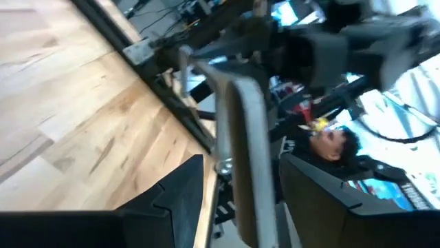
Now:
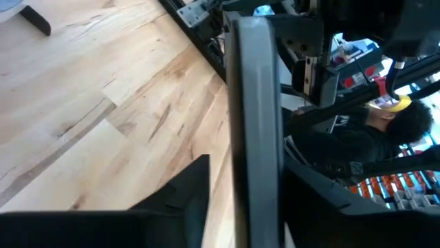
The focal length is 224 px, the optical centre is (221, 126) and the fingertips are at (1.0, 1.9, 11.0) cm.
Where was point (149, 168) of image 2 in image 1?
[88, 203]
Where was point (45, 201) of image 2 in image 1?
out of view
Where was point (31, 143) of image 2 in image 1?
out of view
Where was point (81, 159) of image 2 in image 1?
[7, 199]
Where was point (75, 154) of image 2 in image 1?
[2, 194]
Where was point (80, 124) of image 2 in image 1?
[10, 162]
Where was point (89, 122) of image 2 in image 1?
[21, 160]
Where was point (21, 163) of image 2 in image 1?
out of view
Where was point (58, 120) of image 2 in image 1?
out of view
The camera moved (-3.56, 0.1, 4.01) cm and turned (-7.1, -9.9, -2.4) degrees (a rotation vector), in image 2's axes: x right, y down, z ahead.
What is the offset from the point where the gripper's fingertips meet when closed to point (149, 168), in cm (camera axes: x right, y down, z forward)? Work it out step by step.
Match in image 1: (88, 203)
Lens distortion: small, but the point shifts too little to triangulate reliably
Estimated depth ≈ 34.1 cm
Right of the camera = (x - centre x) · depth / focal length = (149 - 221) · 34.1 / 224 = -11.0 cm
Down from the camera = (y - centre y) · depth / focal length = (168 - 126) · 34.1 / 224 = 6.4 cm
Offset = (right, down, depth) - fingertips = (-11.0, 6.4, 34.1) - (1.0, 1.9, 11.0) = (-12.0, 4.5, 23.1) cm
Between the fingers? no
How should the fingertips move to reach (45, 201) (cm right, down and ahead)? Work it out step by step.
Match in image 1: out of view, so can't triangulate
Estimated depth ≈ 23.0 cm
Right of the camera ≈ -18.5 cm
Down from the camera ≈ 7.8 cm
Offset = (right, down, depth) - fingertips = (-18.5, 7.8, 23.0) - (1.0, 1.9, 11.0) = (-19.5, 5.9, 12.0) cm
Between the fingers? no
